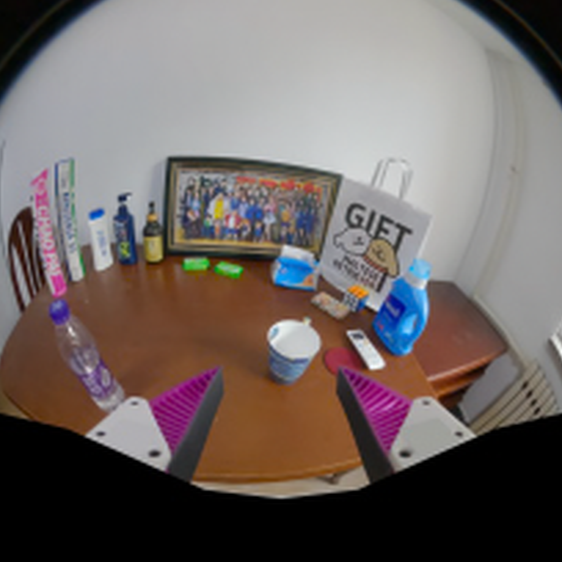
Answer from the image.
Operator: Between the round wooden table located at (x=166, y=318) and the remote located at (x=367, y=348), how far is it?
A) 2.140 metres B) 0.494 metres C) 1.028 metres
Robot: B)
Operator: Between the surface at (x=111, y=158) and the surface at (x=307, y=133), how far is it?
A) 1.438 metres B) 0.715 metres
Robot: B)
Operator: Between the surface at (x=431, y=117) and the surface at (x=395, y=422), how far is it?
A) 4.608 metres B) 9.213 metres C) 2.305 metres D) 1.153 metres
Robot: D)
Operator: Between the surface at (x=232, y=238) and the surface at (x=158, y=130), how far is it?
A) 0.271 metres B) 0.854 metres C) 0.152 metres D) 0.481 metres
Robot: D)
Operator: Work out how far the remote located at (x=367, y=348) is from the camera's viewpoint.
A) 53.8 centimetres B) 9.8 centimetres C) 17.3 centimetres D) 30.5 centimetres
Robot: A)
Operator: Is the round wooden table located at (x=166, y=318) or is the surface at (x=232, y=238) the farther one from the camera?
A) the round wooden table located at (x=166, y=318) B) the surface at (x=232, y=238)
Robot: B)
